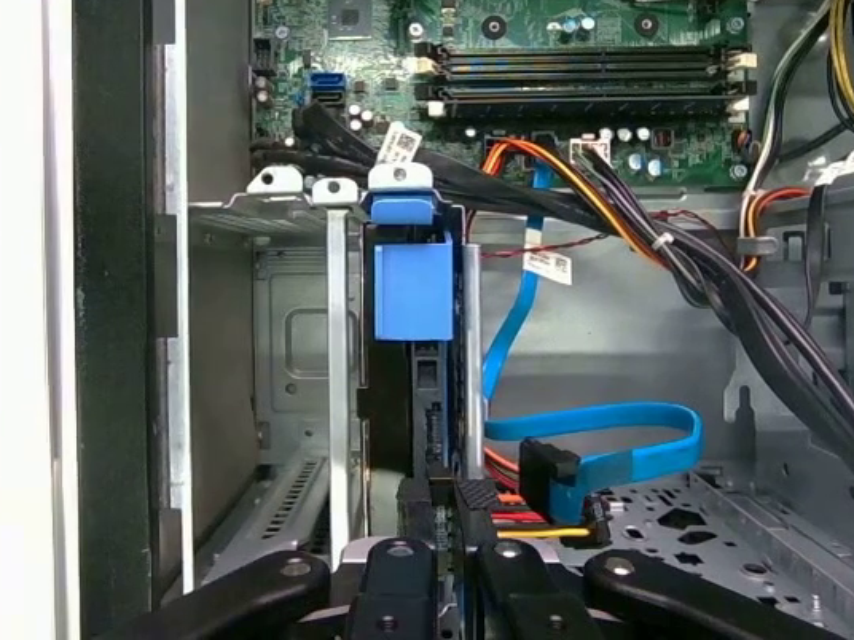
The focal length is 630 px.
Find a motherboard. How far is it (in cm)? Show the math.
Location: (467, 10)
Endpoints: (254, 31), (748, 31)
Size in pixels = 748 − 254 = 494 px
Physical size ≈ 24.5 cm
Distance = focal length × physical size ÷ size in pixels = 630 × 24.5 ÷ 494 = 31.2 cm
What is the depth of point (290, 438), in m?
0.326
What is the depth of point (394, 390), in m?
0.177
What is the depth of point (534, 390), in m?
0.330
